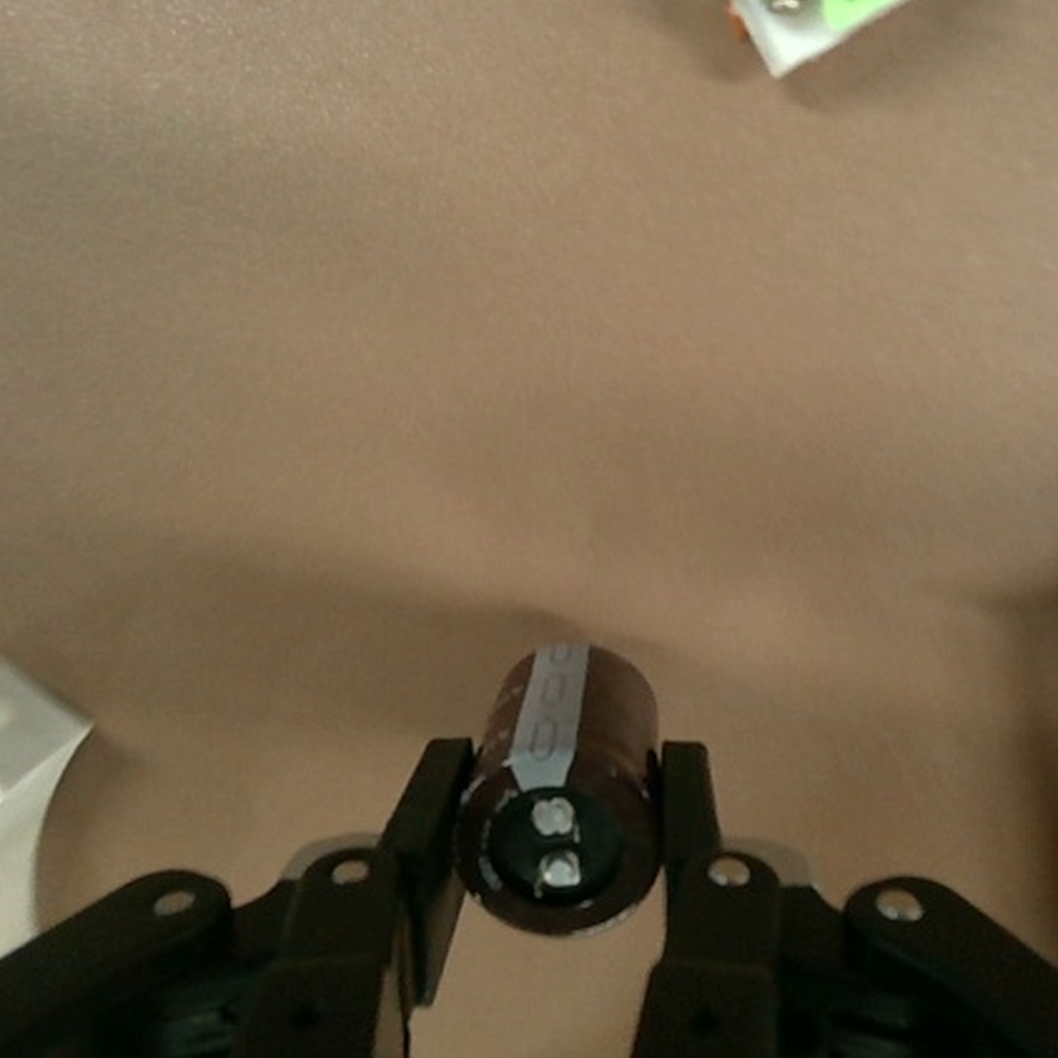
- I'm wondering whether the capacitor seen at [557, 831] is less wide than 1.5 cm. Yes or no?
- no
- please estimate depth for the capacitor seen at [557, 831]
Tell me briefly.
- In this image, the depth of the capacitor seen at [557, 831] is roughly 136 mm.
